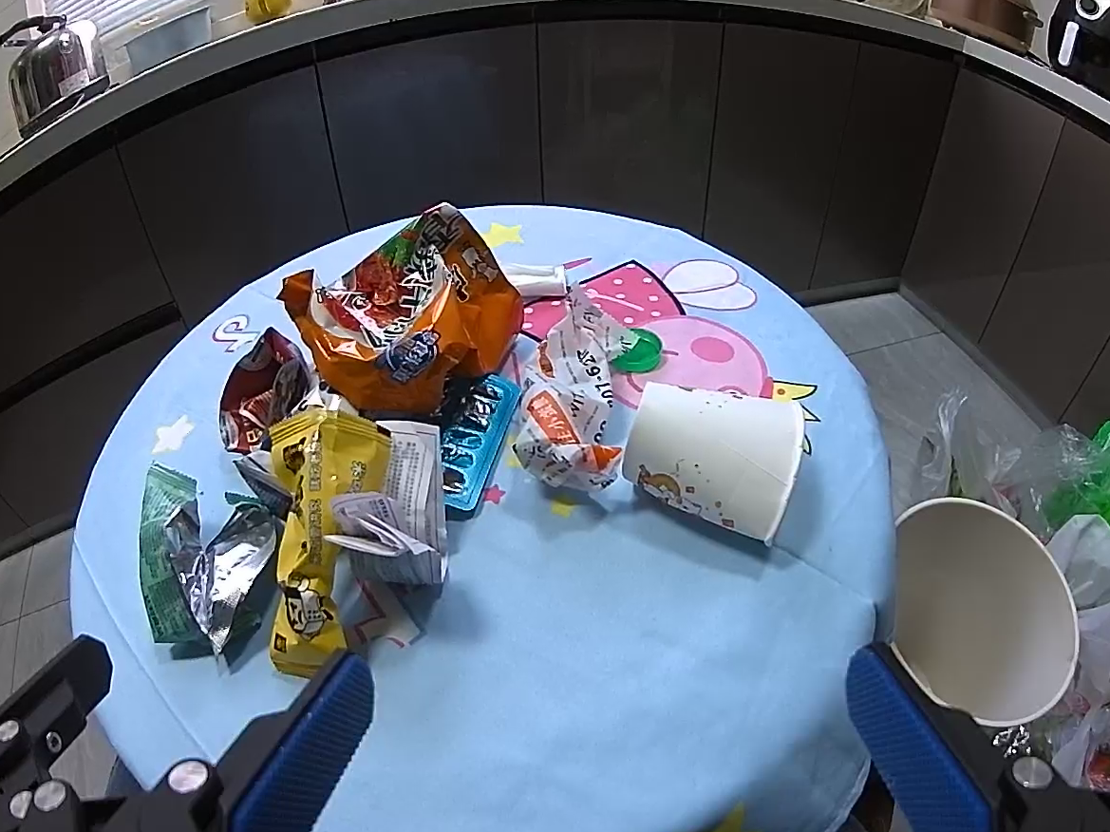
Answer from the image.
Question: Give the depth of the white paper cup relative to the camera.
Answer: around 26.2 centimetres

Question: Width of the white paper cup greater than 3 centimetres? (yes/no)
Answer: yes

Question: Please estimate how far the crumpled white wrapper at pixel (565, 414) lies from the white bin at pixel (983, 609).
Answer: around 43.4 centimetres

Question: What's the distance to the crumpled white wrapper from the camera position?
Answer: around 28.4 centimetres

